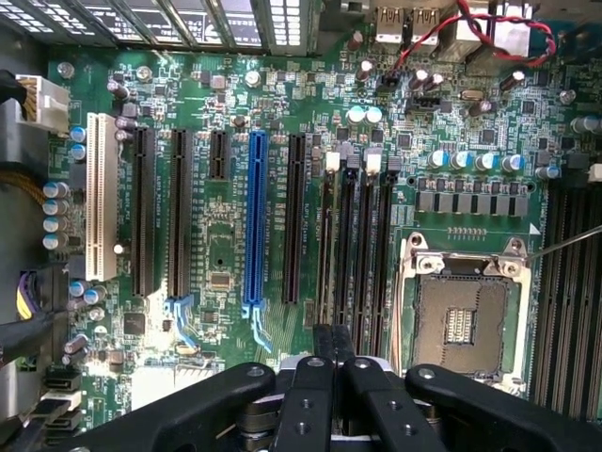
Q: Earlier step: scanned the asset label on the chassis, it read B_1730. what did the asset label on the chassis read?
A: The asset label read B_1730.
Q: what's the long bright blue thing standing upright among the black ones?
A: It's an expansion card slot on the circuit board.
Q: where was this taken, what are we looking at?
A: It's the inside of an open computer case, looking at a green circuit board.
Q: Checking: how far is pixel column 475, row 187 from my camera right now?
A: 20.1cm.
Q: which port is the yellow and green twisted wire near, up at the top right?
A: The twisted wire at the top right is red and black, not yellow and green, and it runs by the metal port housings.
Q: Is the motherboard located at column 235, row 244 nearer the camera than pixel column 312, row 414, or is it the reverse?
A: That would be pixel column 312, row 414.
